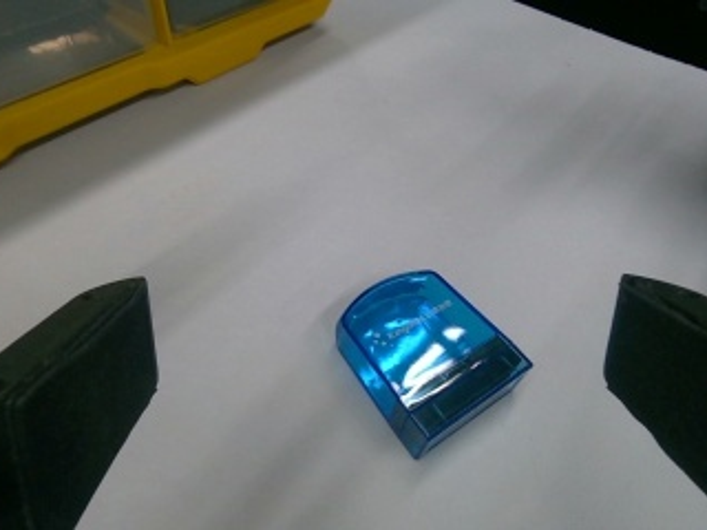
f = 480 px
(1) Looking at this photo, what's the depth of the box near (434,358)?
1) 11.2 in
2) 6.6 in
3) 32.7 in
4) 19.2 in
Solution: 2
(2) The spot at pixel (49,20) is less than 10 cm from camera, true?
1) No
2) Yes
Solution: 1
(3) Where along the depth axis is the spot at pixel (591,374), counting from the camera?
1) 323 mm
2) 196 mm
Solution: 2
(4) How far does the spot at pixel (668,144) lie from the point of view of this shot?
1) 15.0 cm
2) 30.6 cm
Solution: 2
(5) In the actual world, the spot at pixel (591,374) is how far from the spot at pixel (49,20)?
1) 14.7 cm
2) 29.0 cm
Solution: 2
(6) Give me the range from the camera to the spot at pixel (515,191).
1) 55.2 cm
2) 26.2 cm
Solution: 2
